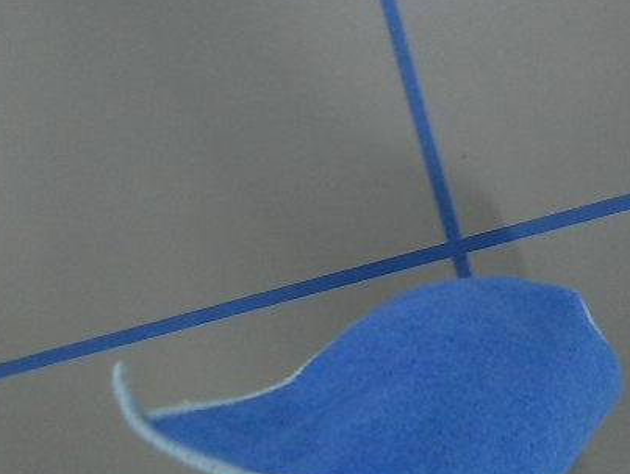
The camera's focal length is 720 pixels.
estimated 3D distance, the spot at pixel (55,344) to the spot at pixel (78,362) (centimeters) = 2.1
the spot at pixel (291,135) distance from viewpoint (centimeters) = 49.0
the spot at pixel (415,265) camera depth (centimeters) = 48.4
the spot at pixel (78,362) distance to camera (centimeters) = 52.4
